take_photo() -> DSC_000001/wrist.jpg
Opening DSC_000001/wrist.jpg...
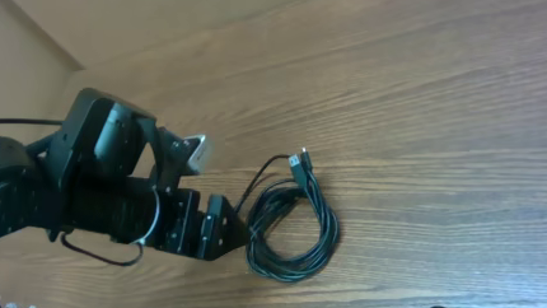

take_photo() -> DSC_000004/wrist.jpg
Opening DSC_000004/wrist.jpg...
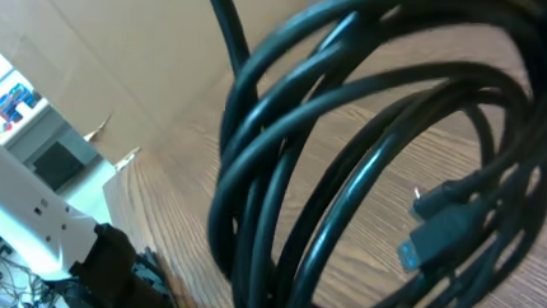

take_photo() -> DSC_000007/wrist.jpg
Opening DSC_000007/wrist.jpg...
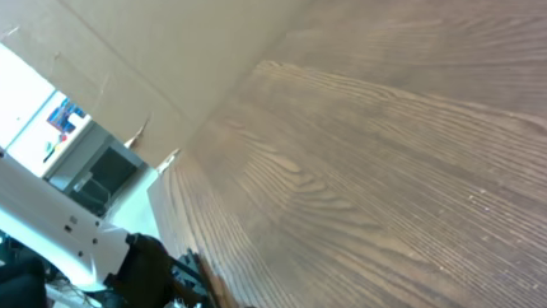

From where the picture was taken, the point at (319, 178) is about 22.2 inches away.
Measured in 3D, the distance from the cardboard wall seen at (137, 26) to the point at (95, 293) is 27.1 inches.
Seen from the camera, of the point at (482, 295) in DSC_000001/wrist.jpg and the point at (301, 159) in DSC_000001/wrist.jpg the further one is the point at (301, 159) in DSC_000001/wrist.jpg.
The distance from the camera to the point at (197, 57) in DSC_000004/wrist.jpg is 39.7 inches.
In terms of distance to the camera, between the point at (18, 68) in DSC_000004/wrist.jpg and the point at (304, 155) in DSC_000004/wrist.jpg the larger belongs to the point at (18, 68) in DSC_000004/wrist.jpg.
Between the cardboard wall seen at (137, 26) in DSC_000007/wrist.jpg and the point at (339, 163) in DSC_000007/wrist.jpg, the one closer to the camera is the point at (339, 163) in DSC_000007/wrist.jpg.
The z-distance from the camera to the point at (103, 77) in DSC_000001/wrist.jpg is 40.6 inches.
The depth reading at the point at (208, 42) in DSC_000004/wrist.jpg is 39.7 inches.
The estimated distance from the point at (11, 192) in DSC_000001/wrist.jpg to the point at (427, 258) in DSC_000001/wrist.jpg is 15.8 inches.
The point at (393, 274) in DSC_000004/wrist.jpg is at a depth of 15.5 inches.
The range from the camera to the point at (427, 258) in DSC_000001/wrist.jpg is 17.7 inches.
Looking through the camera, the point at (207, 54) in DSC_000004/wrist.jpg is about 40.0 inches away.
